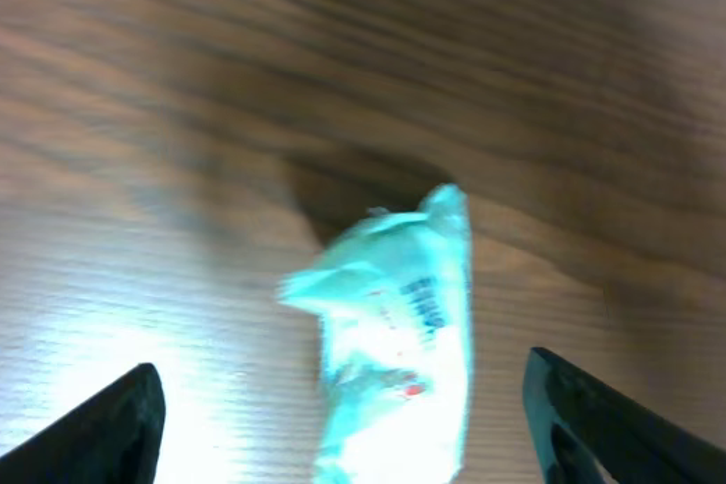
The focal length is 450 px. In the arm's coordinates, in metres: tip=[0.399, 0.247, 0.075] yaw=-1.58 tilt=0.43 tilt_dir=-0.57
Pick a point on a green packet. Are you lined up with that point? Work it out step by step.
Green packet: pixel (383, 288)
Where the gripper would land: (281, 307)
Offset right in the image ≈ 0.026 m
Offset up in the image ≈ 0.015 m
Image right, in the arm's axes = (cos(yaw), sin(yaw)) = (cos(-1.58), sin(-1.58)) = (-0.009, -1.000)
Image up, in the arm's axes = (-sin(yaw), cos(yaw)) = (1.000, -0.009)
Move = offset right × image right + offset up × image up = 0.026 × (-0.009, -1.000) + 0.015 × (1.000, -0.009) = (0.015, -0.026) m
Goal = tip + move = (0.399, 0.247) + (0.015, -0.026) = (0.414, 0.221) m
Length of the move = √(0.015² + (-0.026)²) = 0.030 m
Lined up (within 0.02 m)? 0.030 ≥ 0.02, so no
